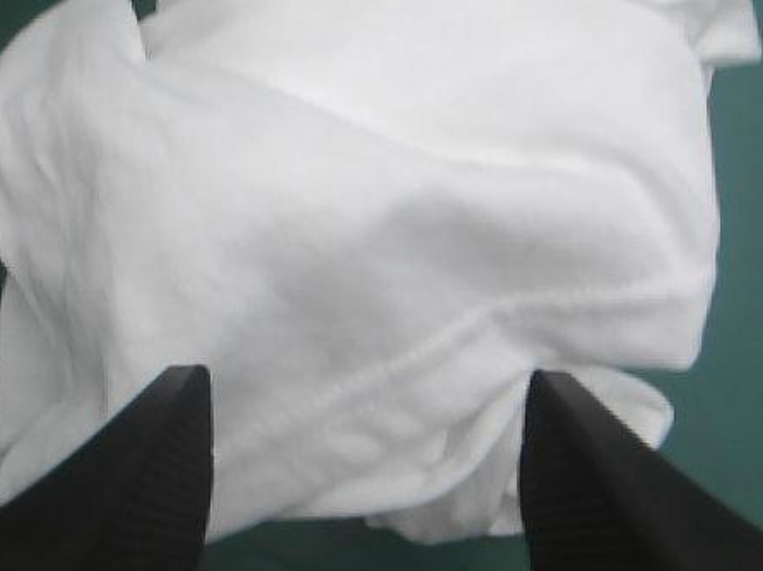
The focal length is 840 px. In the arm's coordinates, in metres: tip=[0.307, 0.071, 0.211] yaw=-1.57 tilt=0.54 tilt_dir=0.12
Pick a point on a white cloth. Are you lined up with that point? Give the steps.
White cloth: at (387, 170)
Spot straight below the gripper: (379, 406)
Offset right in the picture ≈ 0.002 m
Offset up in the picture ≈ 0.046 m
Picture right, in the arm's axes = (cos(yaw), sin(yaw)) = (cos(-1.57), sin(-1.57)) = (0.001, -1.000)
Picture up, in the arm's axes = (-sin(yaw), cos(yaw)) = (1.000, 0.001)
Move = offset right × picture right + offset up × picture up = 0.002 × (0.001, -1.000) + 0.046 × (1.000, 0.001) = (0.046, -0.002) m
Goal = tip + move = (0.307, 0.071) + (0.046, -0.002) = (0.353, 0.069) m
Distance to move = √(0.046² + (-0.002)²) = 0.046 m
Lined up (within 0.02 m)? 0.046 ≥ 0.02, so no
